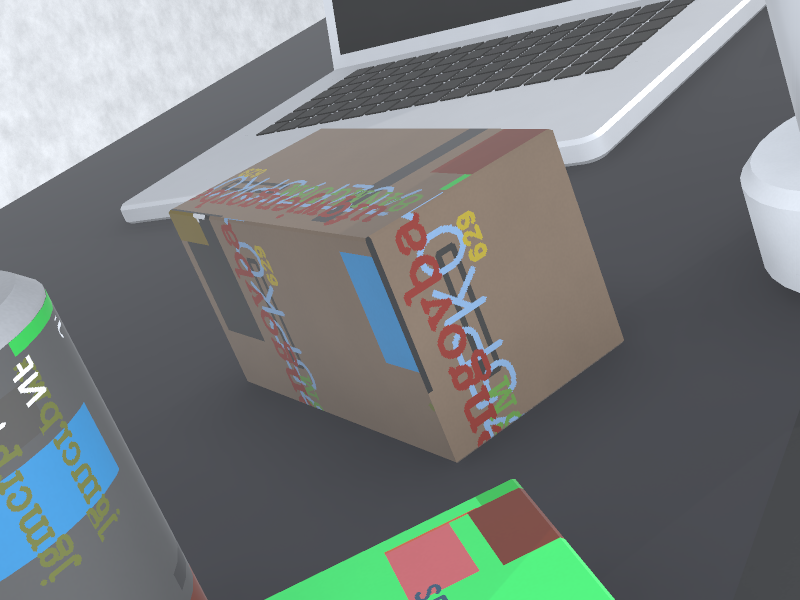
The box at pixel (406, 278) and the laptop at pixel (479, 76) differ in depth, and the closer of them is the box.
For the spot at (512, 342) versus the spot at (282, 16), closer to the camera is the spot at (512, 342).
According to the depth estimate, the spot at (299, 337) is 39.1 cm from the camera.
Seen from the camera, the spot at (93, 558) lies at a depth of 23.8 cm.
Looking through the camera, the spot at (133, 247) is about 69.9 cm away.
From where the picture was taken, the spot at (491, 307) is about 34.4 cm away.
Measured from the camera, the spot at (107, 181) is 90.2 cm away.
